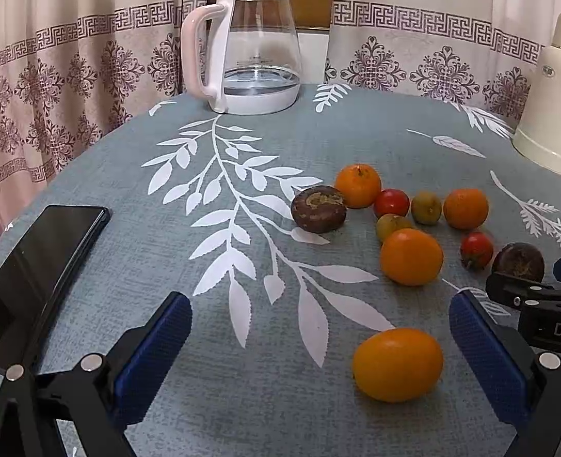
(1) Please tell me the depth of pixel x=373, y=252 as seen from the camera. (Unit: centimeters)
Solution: 22.4 centimeters.
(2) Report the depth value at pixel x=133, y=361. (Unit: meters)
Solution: 0.076 meters.
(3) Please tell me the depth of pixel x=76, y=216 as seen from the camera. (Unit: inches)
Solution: 9.1 inches.
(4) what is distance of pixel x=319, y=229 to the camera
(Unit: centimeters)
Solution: 23.4 centimeters.
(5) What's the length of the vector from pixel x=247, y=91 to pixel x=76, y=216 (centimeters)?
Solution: 29.2 centimeters.
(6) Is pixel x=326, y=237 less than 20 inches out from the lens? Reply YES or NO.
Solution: YES.
